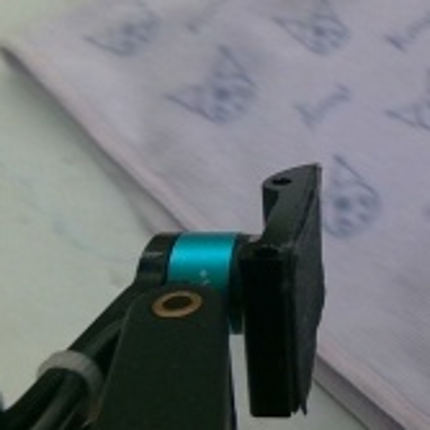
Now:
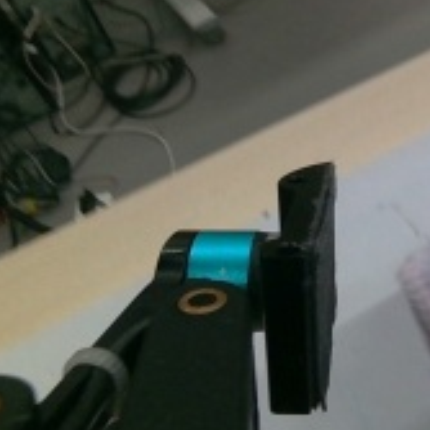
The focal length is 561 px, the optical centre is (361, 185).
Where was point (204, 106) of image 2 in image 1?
out of view
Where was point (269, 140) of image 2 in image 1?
out of view
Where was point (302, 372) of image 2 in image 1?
on the gripper
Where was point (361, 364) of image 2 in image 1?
out of view
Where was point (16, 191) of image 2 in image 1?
out of view
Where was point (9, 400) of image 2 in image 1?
on the gripper
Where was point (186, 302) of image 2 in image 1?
on the gripper
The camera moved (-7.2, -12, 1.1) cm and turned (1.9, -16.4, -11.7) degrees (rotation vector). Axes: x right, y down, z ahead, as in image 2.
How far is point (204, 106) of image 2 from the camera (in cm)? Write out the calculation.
Same point in image 1: out of view, so can't triangulate
Estimated depth ≈ 134.6 cm
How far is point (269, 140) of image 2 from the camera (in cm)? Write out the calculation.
Same point in image 1: out of view, so can't triangulate
Estimated depth ≈ 34.7 cm
